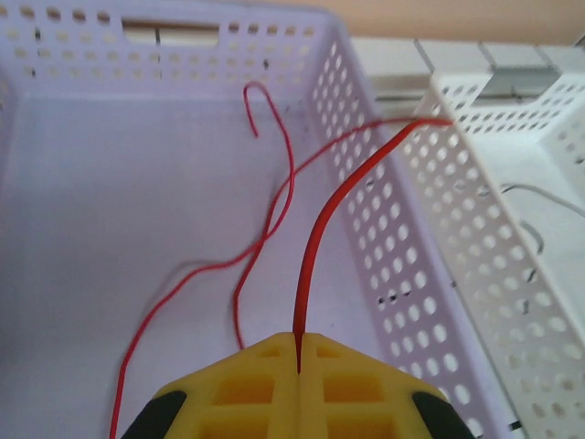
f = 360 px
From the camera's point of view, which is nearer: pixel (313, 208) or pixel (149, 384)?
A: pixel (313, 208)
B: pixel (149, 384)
B: pixel (149, 384)
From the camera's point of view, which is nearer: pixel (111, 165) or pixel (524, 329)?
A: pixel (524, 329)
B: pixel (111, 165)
A: pixel (524, 329)
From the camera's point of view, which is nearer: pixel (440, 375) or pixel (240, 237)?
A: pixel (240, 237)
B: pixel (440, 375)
B: pixel (440, 375)
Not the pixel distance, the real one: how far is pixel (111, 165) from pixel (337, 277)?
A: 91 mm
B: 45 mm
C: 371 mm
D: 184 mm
D: 184 mm
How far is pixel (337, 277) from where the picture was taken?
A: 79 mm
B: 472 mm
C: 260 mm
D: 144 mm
C: 260 mm
